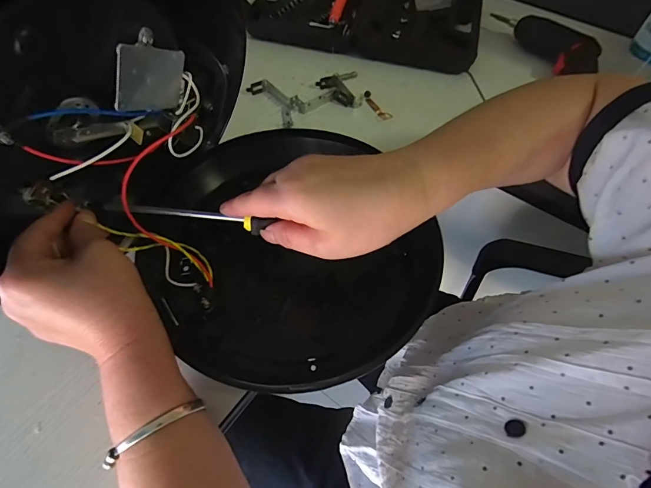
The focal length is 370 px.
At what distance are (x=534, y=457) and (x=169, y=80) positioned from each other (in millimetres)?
340

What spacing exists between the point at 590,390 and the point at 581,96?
22.0 cm

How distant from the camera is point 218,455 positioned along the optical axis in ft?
0.761

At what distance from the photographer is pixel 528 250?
518 millimetres

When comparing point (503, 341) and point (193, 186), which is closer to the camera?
point (503, 341)

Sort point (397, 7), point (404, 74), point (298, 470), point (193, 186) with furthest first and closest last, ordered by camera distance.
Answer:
point (397, 7) > point (404, 74) > point (298, 470) > point (193, 186)

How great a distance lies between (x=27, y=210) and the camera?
24.5cm

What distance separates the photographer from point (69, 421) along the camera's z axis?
27.3 cm

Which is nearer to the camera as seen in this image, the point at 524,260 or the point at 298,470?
the point at 298,470

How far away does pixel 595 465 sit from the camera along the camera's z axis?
0.177 metres

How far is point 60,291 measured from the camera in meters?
0.215

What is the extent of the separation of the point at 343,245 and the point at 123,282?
0.144 meters

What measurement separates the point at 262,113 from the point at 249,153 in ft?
0.377

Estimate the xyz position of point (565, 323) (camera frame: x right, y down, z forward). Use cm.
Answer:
(14.6, 4.8, 22.1)

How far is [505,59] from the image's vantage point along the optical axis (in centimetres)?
53.7

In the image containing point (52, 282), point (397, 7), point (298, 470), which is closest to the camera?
point (52, 282)

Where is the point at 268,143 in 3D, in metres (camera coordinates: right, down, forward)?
(-0.060, -0.105, 0.381)

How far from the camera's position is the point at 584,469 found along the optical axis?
179mm

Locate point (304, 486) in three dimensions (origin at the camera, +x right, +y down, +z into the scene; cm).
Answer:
(-2.6, 29.9, 45.0)

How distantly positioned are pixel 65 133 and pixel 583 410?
0.351 metres

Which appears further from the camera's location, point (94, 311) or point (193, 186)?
point (193, 186)

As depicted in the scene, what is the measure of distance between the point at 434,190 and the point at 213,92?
0.241 meters

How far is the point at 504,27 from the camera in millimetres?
552
